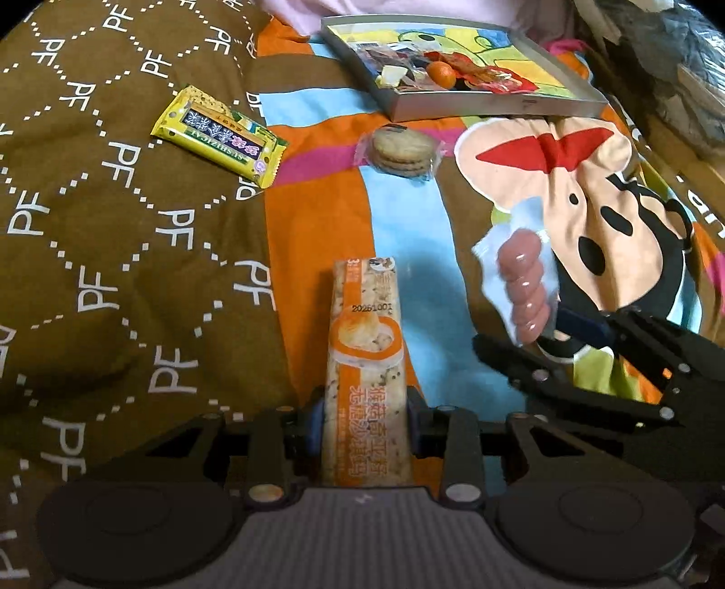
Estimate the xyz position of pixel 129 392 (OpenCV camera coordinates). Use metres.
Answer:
(-0.114, 0.038, 0.130)

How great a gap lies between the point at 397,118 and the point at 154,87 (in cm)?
21.5

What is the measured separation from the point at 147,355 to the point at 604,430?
0.208m

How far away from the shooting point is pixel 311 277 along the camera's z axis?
20.3 centimetres

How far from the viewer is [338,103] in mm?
277

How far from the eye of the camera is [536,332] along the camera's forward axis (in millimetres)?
164

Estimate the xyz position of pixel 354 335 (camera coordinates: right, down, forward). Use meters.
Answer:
(-0.005, 0.009, 0.145)

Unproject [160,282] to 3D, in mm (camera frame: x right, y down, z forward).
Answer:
(-118, -19, 167)

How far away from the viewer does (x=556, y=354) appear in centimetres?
20.9

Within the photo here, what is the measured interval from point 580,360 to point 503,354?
114mm

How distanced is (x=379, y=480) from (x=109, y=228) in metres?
0.202

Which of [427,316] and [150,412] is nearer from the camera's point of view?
[150,412]

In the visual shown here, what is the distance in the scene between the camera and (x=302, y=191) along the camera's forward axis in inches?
8.96

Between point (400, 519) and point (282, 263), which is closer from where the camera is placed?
point (400, 519)

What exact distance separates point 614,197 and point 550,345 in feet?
0.767

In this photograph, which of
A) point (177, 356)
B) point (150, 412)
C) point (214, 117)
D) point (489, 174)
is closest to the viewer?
point (150, 412)

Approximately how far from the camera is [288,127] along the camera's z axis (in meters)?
0.261

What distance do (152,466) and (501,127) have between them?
0.393 metres

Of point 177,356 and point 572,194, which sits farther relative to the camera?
point 572,194

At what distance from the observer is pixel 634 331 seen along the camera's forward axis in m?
0.139

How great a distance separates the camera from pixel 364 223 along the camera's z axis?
0.739 ft

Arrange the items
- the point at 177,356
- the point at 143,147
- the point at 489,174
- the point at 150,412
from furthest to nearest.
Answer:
the point at 489,174 → the point at 143,147 → the point at 177,356 → the point at 150,412

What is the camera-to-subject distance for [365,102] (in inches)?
11.12
